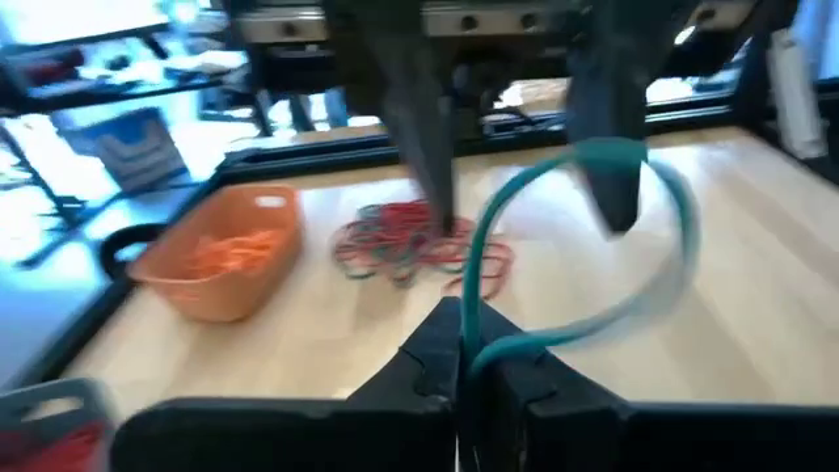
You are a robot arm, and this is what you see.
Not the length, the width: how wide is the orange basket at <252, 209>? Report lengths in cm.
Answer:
15.8
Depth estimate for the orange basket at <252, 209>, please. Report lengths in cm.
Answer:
47.1
